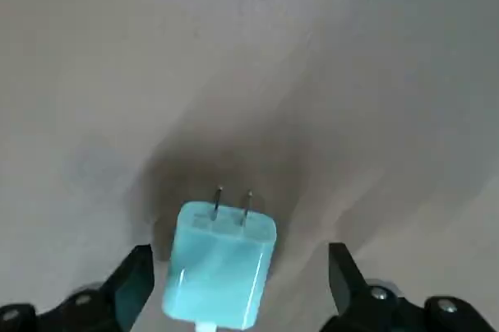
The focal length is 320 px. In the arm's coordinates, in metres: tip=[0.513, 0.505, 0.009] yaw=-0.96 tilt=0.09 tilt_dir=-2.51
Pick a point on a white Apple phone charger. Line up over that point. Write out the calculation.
White Apple phone charger: pixel (219, 262)
Where the gripper would land: (243, 247)
Error right in the image ≈ -0.008 m
Error up in the image ≈ 0.010 m (measured parallel to the ground, though from here the point appears below the landing spot)
Image right, in the arm's axes = (cos(yaw), sin(yaw)) = (cos(-0.96), sin(-0.96)) = (0.574, -0.819)
Image up, in the arm's axes = (-sin(yaw), cos(yaw)) = (0.819, 0.574)
Move = error right × image right + error up × image up = -0.008 × (0.574, -0.819) + 0.010 × (0.819, 0.574) = (0.004, 0.012) m
Goal = tip + move = (0.513, 0.505) + (0.004, 0.012) = (0.517, 0.517) m
Distance to move = √(0.004² + 0.012²) = 0.013 m
Lined up already (within 0.02 m)? 0.013 < 0.02, so yes
